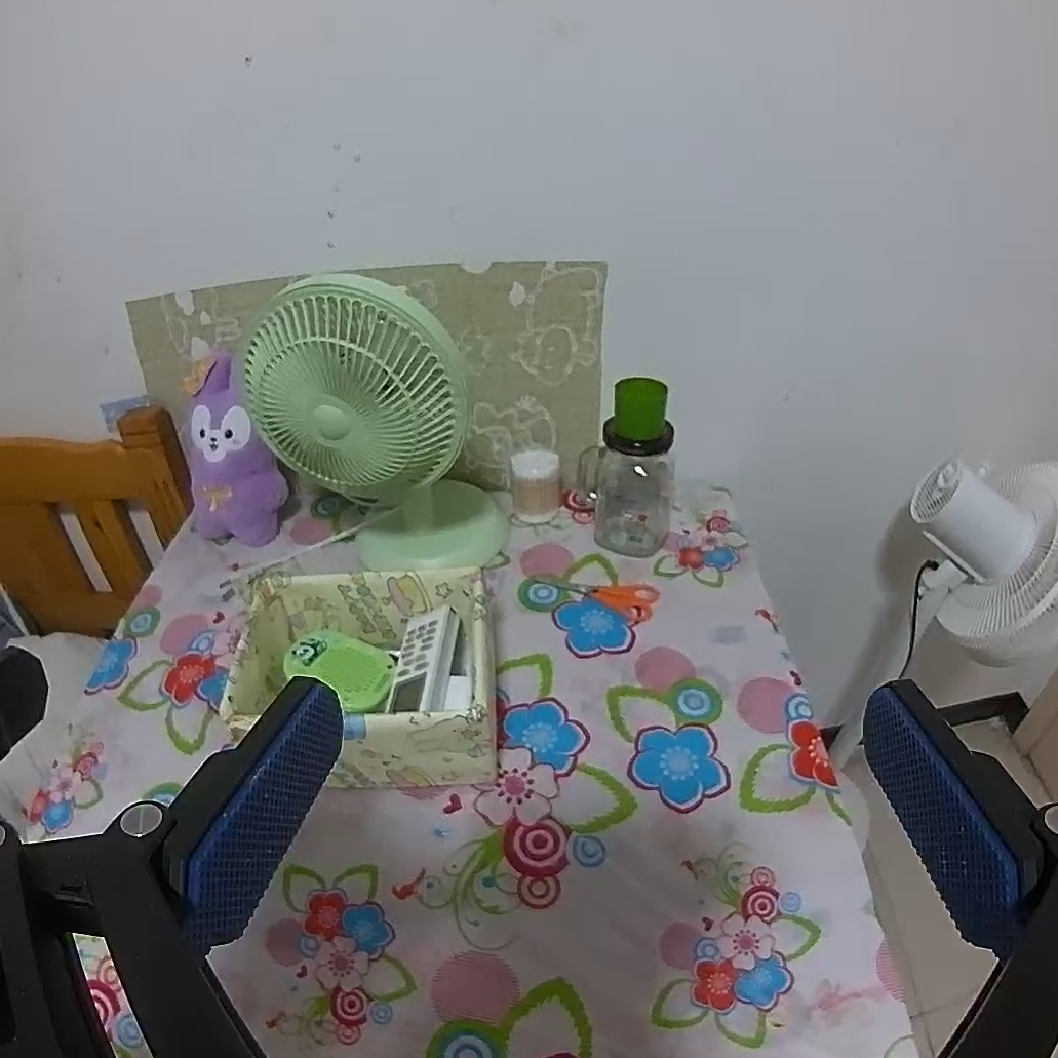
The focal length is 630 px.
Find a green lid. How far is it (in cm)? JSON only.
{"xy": [637, 400], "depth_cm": 60.3}
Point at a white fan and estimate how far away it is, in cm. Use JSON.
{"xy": [1025, 539], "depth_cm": 67.9}
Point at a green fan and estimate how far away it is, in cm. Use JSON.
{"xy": [352, 377], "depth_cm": 46.7}
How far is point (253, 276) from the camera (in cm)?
62.0
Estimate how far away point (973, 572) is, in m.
0.73
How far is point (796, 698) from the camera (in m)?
0.54
